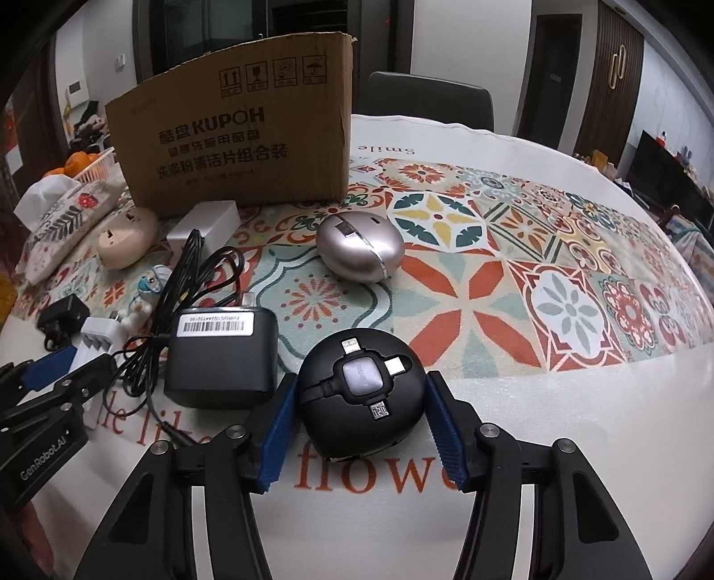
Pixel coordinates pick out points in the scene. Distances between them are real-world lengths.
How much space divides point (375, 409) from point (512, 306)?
0.392 ft

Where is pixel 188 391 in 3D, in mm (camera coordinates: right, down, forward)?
(-69, 34, 91)

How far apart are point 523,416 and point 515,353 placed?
37mm

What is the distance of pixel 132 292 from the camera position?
162 millimetres

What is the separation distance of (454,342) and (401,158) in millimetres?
267

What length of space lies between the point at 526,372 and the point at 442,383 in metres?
0.07

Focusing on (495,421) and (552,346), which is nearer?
(495,421)

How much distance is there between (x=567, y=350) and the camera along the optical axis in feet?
0.45

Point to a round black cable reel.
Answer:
(362, 393)

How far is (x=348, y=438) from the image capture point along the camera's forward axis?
0.09 metres

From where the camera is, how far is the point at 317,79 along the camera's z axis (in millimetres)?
141

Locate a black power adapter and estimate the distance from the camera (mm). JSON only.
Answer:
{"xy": [221, 357], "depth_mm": 101}

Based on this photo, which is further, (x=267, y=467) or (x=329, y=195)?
(x=329, y=195)

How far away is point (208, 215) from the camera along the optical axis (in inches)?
7.16

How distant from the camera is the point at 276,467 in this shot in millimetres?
73

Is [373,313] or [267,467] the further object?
[373,313]

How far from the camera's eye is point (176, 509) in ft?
0.15

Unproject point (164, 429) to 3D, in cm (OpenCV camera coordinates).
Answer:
(-9.9, 6.1, 10.2)

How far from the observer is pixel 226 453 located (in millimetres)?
63
